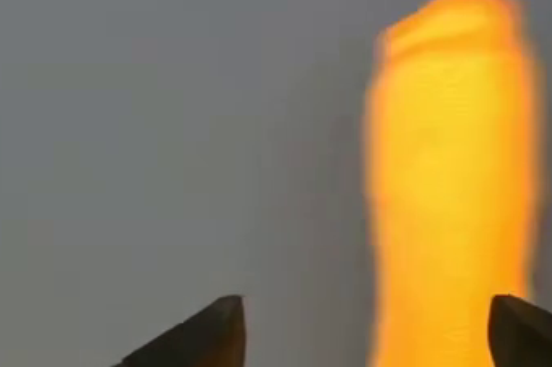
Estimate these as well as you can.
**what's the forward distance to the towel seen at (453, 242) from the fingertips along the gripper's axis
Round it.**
0.06 m more.

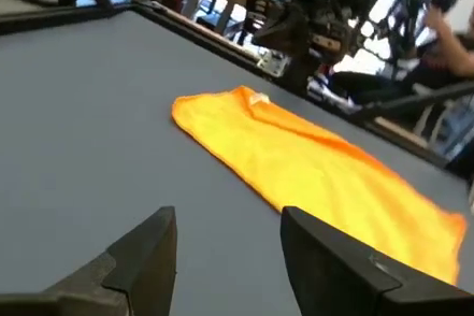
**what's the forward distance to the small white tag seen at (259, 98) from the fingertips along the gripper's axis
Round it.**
0.43 m more.

